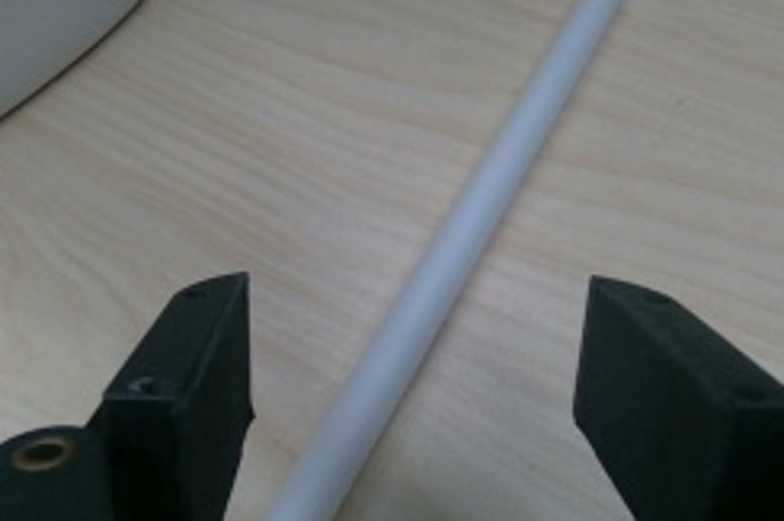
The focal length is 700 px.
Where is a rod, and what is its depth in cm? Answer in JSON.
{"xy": [504, 164], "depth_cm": 17.7}
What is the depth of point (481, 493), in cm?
13.8
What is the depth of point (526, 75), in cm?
20.2
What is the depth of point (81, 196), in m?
0.183
